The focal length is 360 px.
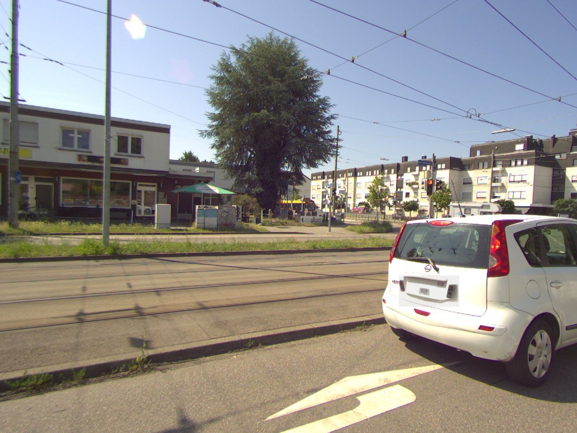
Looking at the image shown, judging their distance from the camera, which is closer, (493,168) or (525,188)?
(525,188)

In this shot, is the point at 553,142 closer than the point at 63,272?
No

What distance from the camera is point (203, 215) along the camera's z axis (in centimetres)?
2242

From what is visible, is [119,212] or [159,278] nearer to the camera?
[159,278]

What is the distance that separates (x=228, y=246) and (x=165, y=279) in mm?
4439

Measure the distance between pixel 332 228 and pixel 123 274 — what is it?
822 inches

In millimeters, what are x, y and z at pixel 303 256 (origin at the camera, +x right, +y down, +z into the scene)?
(452, 1189, 11036)

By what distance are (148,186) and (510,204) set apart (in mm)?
57392

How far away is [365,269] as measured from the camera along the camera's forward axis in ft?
29.9

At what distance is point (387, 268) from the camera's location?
4.24 metres

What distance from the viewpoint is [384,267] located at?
422cm

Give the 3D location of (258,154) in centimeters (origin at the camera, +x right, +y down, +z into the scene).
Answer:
(-316, -619, 3785)

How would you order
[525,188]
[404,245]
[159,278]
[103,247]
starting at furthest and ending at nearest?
[525,188] > [103,247] > [159,278] > [404,245]

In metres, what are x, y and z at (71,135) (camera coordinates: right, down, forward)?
(-14.26, -5.08, 24.01)

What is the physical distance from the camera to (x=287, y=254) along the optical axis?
11405 mm

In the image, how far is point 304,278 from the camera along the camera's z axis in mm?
7501

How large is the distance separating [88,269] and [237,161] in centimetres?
3129

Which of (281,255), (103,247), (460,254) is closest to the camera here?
(460,254)

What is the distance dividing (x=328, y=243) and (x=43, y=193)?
74.0ft

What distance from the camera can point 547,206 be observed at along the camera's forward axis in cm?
6384

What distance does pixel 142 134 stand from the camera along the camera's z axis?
26039mm

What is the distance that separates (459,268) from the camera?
336cm

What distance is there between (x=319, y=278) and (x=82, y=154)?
22.4 m
